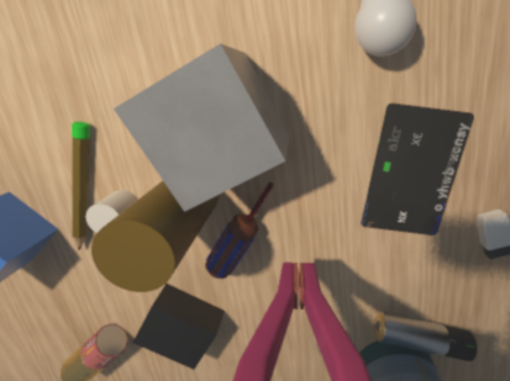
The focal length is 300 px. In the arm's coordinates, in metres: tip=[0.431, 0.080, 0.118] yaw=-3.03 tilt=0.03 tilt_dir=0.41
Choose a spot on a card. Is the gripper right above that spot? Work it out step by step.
Card: at (415, 168)
Going straight down, the gripper lands at: (298, 237)
Gap right in the picture: about 0.074 m
Gap up in the picture: about 0.054 m
Picture right, in the arm's axes = (cos(yaw), sin(yaw)) = (cos(-3.03), sin(-3.03)) = (-0.994, -0.111)
Picture up, in the arm's axes = (-sin(yaw), cos(yaw)) = (0.111, -0.994)
Move = gap right * picture right + gap up * picture up = 0.074 * (-0.994, -0.111) + 0.054 * (0.111, -0.994) = (-0.068, -0.062) m
Goal = tip + move = (0.431, 0.080) + (-0.068, -0.062) = (0.363, 0.018) m
Distance to move = sqrt((-0.068)^2 + (-0.062)^2) = 0.092 m
Lined up (within 0.02 m)? 0.092 >= 0.02, so no
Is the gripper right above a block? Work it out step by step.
Block: at (179, 327)
Going straight down, the gripper lands at: (298, 237)
Gap right in the picture: about -0.084 m
Gap up in the picture: about -0.062 m
Picture right, in the arm's axes = (cos(yaw), sin(yaw)) = (cos(-3.03), sin(-3.03)) = (-0.994, -0.111)
Picture up, in the arm's axes = (-sin(yaw), cos(yaw)) = (0.111, -0.994)
Move = gap right * picture right + gap up * picture up = -0.084 * (-0.994, -0.111) + (-0.062) * (0.111, -0.994) = (0.077, 0.071) m
Goal = tip + move = (0.431, 0.080) + (0.077, 0.071) = (0.508, 0.151) m
Distance to move = sqrt(0.077^2 + 0.071^2) = 0.105 m
Lined up (within 0.02 m)? 0.105 >= 0.02, so no
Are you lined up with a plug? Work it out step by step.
Plug: at (495, 233)
Going straight down, the gripper lands at: (298, 237)
Gap right in the picture: about 0.129 m
Gap up in the picture: about 0.013 m
Picture right, in the arm's axes = (cos(yaw), sin(yaw)) = (cos(-3.03), sin(-3.03)) = (-0.994, -0.111)
Picture up, in the arm's axes = (-sin(yaw), cos(yaw)) = (0.111, -0.994)
Move = gap right * picture right + gap up * picture up = 0.129 * (-0.994, -0.111) + 0.013 * (0.111, -0.994) = (-0.127, -0.027) m
Goal = tip + move = (0.431, 0.080) + (-0.127, -0.027) = (0.304, 0.053) m
Distance to move = sqrt((-0.127)^2 + (-0.027)^2) = 0.130 m
Lined up (within 0.02 m)? 0.130 >= 0.02, so no
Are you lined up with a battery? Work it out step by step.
Battery: at (425, 337)
Going straight down, the gripper lands at: (298, 237)
Gap right in the picture: about 0.092 m
Gap up in the picture: about -0.069 m
Picture right, in the arm's axes = (cos(yaw), sin(yaw)) = (cos(-3.03), sin(-3.03)) = (-0.994, -0.111)
Picture up, in the arm's axes = (-sin(yaw), cos(yaw)) = (0.111, -0.994)
Move = gap right * picture right + gap up * picture up = 0.092 * (-0.994, -0.111) + (-0.069) * (0.111, -0.994) = (-0.099, 0.058) m
Goal = tip + move = (0.431, 0.080) + (-0.099, 0.058) = (0.332, 0.138) m
Distance to move = sqrt((-0.099)^2 + 0.058^2) = 0.115 m
Lined up (within 0.02 m)? 0.115 >= 0.02, so no
